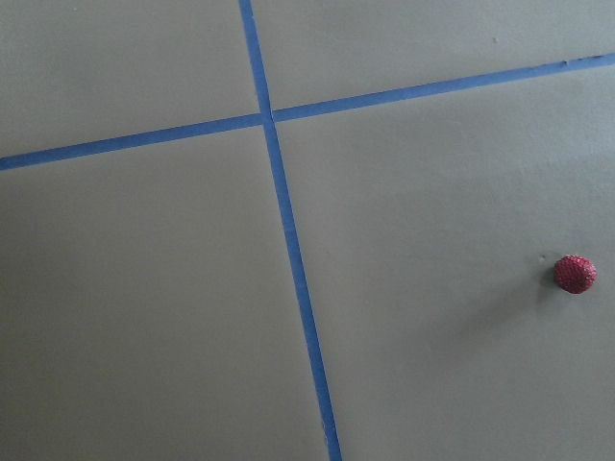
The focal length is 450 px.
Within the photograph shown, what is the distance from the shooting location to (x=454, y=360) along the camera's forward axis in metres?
0.37

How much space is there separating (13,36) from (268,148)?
0.22 meters

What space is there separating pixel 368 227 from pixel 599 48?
0.26m

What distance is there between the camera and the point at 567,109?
15.20 inches

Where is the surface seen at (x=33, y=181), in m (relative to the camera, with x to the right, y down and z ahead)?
(-0.212, -0.040, 0.345)

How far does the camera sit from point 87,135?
0.35m

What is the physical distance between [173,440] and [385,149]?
285 mm

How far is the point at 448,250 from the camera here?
371 millimetres

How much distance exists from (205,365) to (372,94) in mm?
257

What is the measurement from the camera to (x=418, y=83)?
1.234 feet

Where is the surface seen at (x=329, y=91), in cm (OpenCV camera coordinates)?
(1.7, -11.7, 36.9)

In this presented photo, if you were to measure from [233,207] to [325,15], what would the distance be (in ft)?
0.58

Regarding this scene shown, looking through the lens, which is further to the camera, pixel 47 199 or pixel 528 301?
pixel 528 301

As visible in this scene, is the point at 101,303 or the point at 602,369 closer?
the point at 101,303

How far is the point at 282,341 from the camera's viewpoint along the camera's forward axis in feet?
1.16

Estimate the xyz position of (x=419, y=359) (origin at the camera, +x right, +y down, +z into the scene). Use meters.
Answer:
(0.091, 0.103, 0.364)

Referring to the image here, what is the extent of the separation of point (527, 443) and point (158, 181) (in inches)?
14.49

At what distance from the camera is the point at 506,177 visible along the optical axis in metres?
0.38

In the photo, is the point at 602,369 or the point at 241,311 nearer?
the point at 241,311

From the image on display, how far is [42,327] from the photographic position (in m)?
0.34

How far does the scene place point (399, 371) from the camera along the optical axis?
36.2cm
